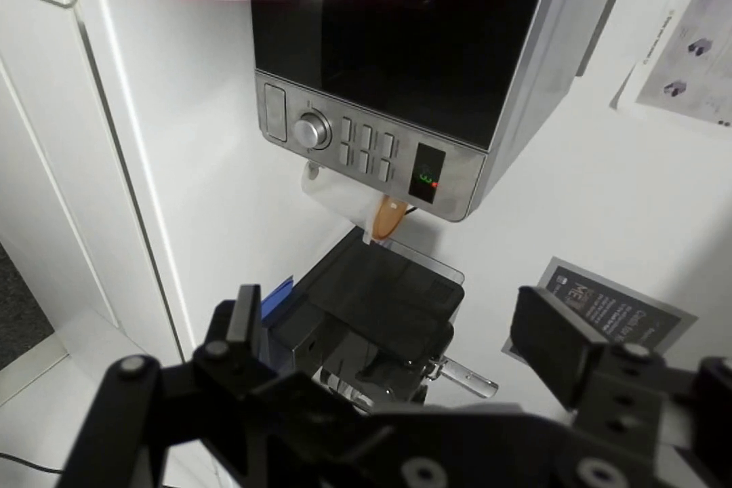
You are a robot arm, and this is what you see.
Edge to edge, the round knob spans 31 mm.
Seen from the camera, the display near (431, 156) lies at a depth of 403 mm.
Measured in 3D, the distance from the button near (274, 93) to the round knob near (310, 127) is 58 mm.
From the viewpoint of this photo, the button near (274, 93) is 484 mm away.
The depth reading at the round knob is 459 mm.
